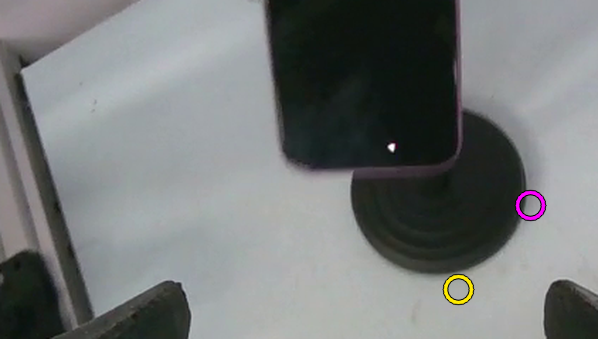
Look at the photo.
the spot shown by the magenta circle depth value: 369 mm
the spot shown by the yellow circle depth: 366 mm
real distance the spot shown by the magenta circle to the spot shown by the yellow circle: 70 mm
